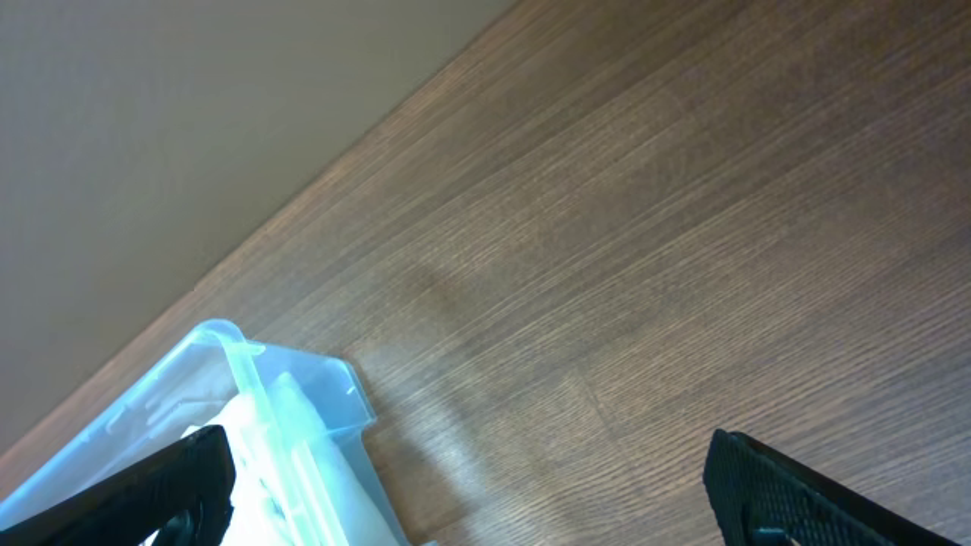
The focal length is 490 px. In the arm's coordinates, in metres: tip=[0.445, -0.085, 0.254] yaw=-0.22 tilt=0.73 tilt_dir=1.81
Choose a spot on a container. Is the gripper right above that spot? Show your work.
Container: pixel (281, 395)
Where the gripper would land: (625, 399)
Error right in the picture: about -0.197 m
Error up in the picture: about 0.002 m
Picture right, in the arm's axes = (cos(yaw), sin(yaw)) = (cos(-0.22), sin(-0.22)) = (0.976, -0.218)
Picture up, in the arm's axes = (-sin(yaw), cos(yaw)) = (0.218, 0.976)
Move = error right * picture right + error up * picture up = -0.197 * (0.976, -0.218) + 0.002 * (0.218, 0.976) = (-0.192, 0.045) m
New position = tip + move = (0.445, -0.085) + (-0.192, 0.045) = (0.253, -0.040) m
Length of the move = sqrt((-0.192)^2 + 0.045^2) = 0.197 m
Lined up (within 0.02 m)? 0.197 >= 0.02, so no
